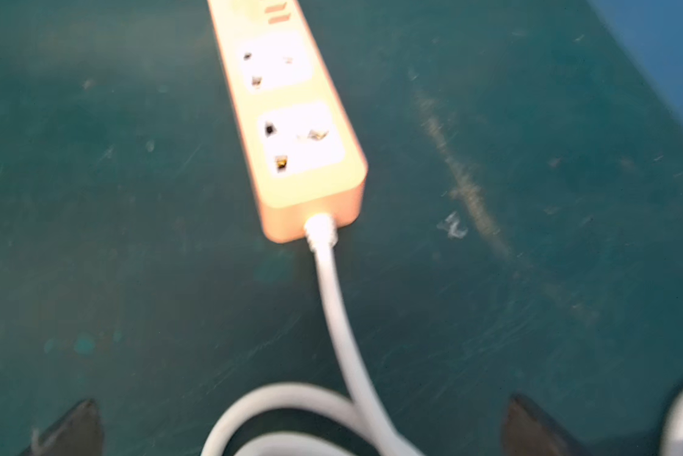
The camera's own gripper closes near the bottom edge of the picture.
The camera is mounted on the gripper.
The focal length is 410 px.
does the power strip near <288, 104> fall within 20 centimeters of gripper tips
Yes.
